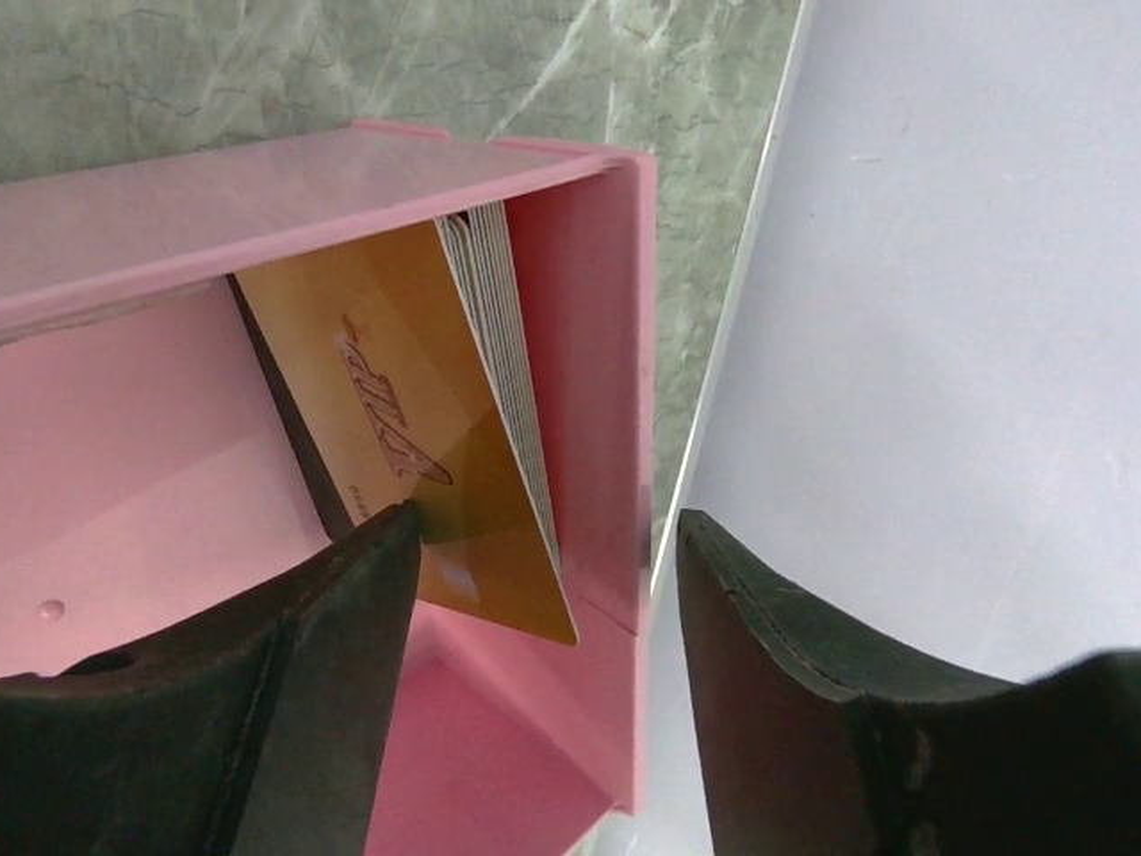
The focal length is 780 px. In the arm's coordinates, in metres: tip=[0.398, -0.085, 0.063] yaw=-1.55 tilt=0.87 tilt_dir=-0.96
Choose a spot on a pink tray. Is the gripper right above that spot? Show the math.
Pink tray: at (52, 471)
Going straight down, the gripper lands at: (544, 521)
Gap right in the picture ≈ -0.068 m
Gap up in the picture ≈ 0.016 m
Picture right, in the arm's axes = (cos(yaw), sin(yaw)) = (cos(-1.55), sin(-1.55)) = (0.021, -1.000)
Picture up, in the arm's axes = (-sin(yaw), cos(yaw)) = (1.000, 0.021)
Move = gap right × picture right + gap up × picture up = -0.068 × (0.021, -1.000) + 0.016 × (1.000, 0.021) = (0.015, 0.068) m
Target = tip + move = (0.398, -0.085) + (0.015, 0.068) = (0.413, -0.017) m
Length of the move = √(0.015² + 0.068²) = 0.070 m
Lined up (within 0.02 m)? 0.070 ≥ 0.02, so no
